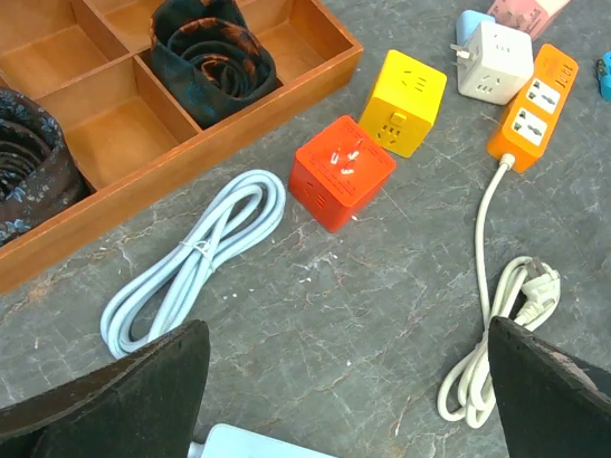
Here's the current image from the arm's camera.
**Question:** If you cut the picture in two and binned the half with the white plug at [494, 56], which half, right or left, did you bin? Format: JSON
**Answer:** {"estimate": "right"}

**Question:** Someone directly behind the camera, looking where it looks, wants to face the white plug. Should they turn right or left? Format: JSON
**Answer:** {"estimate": "right"}

